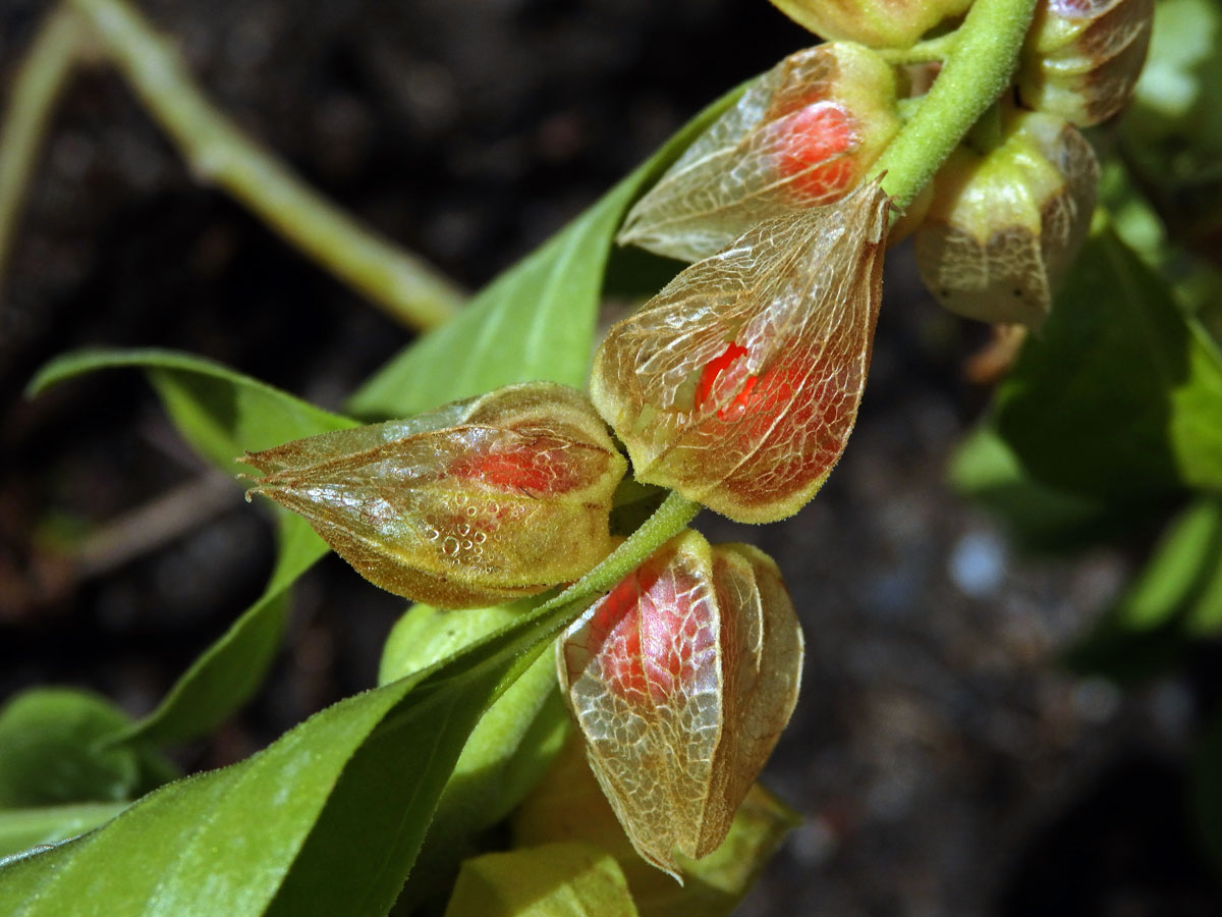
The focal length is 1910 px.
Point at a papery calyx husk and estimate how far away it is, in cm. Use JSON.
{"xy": [458, 493], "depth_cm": 9.4}
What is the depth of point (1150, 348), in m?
0.137
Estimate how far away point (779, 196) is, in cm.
10.5
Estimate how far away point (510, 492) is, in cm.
9.5
